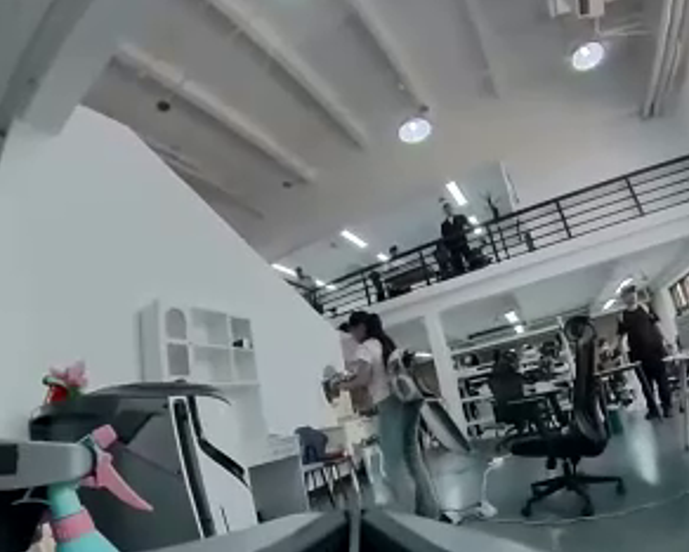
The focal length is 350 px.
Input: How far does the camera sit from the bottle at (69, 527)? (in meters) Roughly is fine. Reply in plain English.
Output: The camera is separated from the bottle at (69, 527) by 0.17m.
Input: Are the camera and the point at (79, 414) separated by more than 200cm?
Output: No
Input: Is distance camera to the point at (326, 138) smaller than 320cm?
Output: No
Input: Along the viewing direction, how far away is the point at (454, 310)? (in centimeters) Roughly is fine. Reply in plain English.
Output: The range from the camera to the point at (454, 310) is 554cm.
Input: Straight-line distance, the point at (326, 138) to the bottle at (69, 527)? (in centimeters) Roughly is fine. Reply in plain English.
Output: From the point at (326, 138) to the bottle at (69, 527) it is 685cm.
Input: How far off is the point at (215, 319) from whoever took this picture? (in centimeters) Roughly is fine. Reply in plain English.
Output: The range from the camera to the point at (215, 319) is 288cm.
